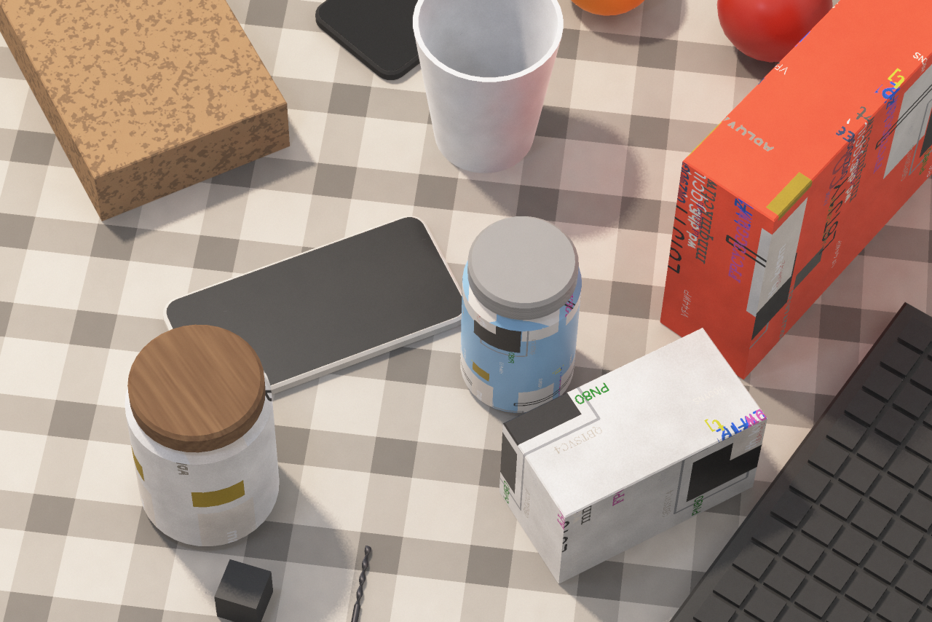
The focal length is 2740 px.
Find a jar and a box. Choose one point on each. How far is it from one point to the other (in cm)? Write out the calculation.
Jar: pixel (520, 314), depth ≈ 140.9 cm
Box: pixel (630, 454), depth ≈ 139.6 cm
Gap across the image ≈ 9.1 cm
Depth gap = 140.9 - 139.6 = 1.3 cm
Total distance = √(gap across the image² + depth gap²) = √(9.1² + 1.3²) = 9.2 cm
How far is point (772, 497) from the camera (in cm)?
145.2
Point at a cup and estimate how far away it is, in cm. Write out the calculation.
Position in the image: (486, 47)
Edges: (424, 86), (547, 86)
Apparent size = 547 - 424 = 123 px
True size ≈ 6.8 cm
Depth = focal length × true size / apparent size = 2740 × 6.8 / 123 = 151.5 cm
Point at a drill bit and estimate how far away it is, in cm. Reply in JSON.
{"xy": [361, 583], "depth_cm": 143.3}
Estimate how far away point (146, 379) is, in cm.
137.0
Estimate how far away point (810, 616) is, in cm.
141.2
